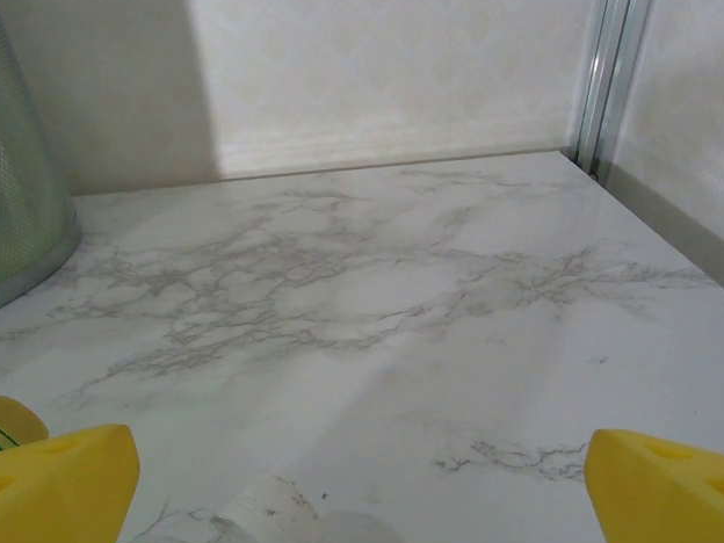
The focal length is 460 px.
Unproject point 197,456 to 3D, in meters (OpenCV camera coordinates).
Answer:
(-0.077, 0.087, 0.211)

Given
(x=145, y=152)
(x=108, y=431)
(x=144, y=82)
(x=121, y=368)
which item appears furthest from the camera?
(x=145, y=152)

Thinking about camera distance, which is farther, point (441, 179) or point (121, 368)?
point (441, 179)

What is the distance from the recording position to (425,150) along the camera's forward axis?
1.609 ft

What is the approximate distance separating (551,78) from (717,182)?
18.7cm

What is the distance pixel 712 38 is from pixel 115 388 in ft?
1.554

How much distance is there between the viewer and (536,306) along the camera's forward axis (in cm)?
28.4

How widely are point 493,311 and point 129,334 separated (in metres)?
0.229

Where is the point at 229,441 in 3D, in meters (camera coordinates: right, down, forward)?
(-0.064, 0.082, 0.217)

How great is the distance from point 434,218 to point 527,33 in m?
0.212

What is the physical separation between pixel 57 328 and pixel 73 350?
3.1cm

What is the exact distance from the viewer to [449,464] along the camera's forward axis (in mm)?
200

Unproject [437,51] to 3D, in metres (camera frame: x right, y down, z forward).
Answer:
(0.072, -0.209, 0.435)

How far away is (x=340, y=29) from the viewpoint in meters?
0.417

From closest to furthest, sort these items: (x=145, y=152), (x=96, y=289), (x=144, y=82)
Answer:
(x=96, y=289)
(x=144, y=82)
(x=145, y=152)

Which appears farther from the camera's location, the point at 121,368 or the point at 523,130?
the point at 523,130

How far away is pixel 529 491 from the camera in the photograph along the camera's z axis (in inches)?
7.41

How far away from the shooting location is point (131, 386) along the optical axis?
0.819 feet

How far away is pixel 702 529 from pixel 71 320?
1.109ft

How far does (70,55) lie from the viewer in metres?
0.407

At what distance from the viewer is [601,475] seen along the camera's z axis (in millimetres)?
89

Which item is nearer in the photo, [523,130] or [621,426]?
[621,426]

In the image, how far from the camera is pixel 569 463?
0.197 metres
